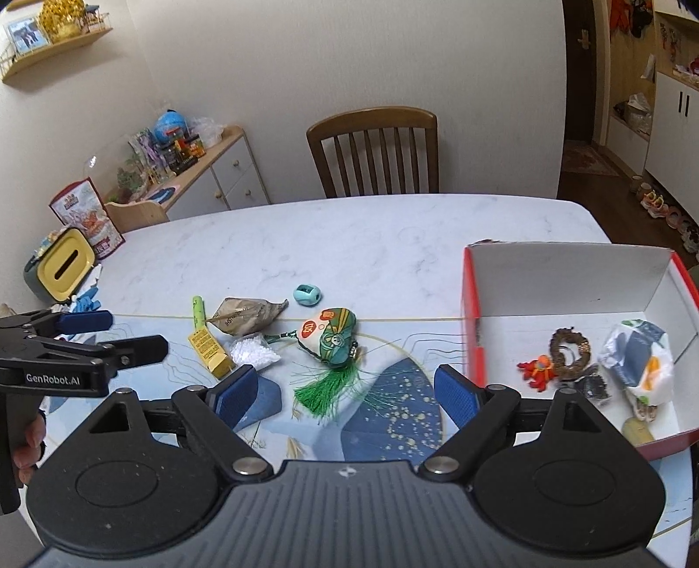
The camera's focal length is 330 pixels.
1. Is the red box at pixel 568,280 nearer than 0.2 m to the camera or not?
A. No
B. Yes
A
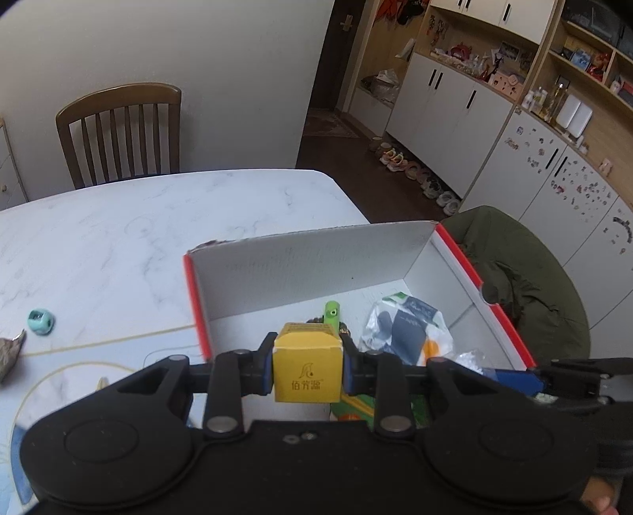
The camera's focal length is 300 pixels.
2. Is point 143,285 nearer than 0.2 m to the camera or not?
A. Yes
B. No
B
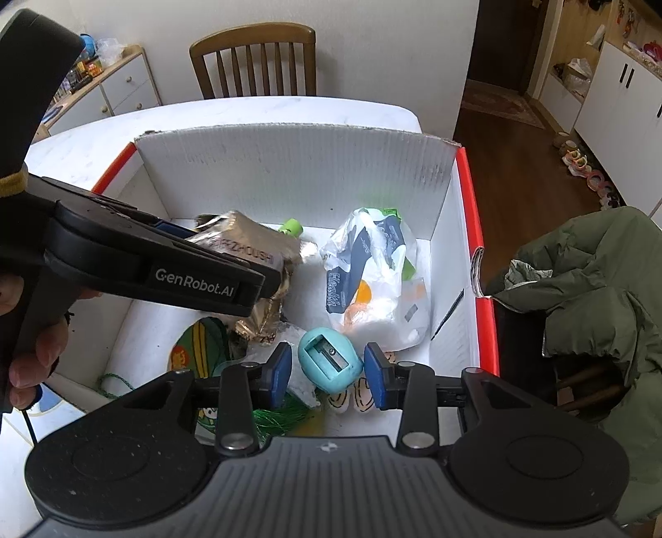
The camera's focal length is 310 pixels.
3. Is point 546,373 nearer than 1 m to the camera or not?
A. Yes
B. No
A
